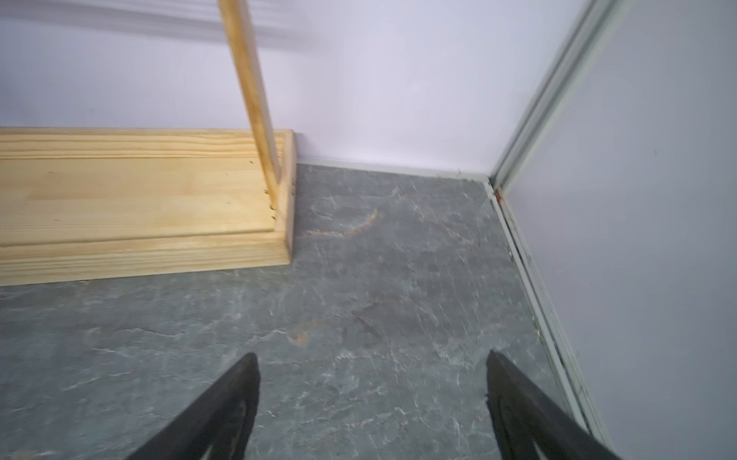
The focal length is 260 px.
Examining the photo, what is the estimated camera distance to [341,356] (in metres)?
0.302

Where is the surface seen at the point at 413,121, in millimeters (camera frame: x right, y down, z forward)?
(78, -167, 455)

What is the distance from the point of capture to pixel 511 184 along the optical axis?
0.502 metres

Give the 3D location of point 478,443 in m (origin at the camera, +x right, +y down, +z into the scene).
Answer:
(0.111, 0.212, 0.266)

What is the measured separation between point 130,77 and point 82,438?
48.3 centimetres

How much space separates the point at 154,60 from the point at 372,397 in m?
0.569

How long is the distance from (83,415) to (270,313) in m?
0.179

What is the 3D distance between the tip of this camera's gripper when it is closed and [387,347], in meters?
0.237

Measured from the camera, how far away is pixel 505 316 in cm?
35.5

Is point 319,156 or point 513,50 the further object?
point 319,156

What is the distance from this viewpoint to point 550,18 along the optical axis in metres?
0.351

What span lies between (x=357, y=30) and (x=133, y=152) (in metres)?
0.424

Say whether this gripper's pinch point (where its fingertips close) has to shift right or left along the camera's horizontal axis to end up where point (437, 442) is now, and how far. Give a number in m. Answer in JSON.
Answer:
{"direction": "right", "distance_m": 0.068}

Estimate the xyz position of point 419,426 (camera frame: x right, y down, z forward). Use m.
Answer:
(0.052, 0.198, 0.270)

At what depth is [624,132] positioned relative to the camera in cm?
31.7

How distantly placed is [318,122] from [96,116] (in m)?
0.420

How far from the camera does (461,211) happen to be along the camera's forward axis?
47.1cm

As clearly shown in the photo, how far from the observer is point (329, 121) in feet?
1.501

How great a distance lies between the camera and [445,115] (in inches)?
17.60

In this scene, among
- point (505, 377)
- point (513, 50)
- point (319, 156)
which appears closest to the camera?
point (505, 377)

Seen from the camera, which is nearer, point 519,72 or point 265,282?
point 265,282

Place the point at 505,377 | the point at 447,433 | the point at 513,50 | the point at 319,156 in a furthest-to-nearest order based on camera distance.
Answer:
the point at 319,156
the point at 513,50
the point at 447,433
the point at 505,377

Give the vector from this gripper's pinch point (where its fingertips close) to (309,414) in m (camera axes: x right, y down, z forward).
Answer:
(-0.063, 0.134, 0.170)

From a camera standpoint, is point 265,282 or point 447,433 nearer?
point 447,433

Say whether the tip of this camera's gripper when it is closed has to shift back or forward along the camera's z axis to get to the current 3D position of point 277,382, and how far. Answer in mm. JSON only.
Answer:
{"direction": "forward", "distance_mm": 184}

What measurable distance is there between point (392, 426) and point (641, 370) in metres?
0.271

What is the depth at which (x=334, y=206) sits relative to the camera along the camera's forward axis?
1.450 ft
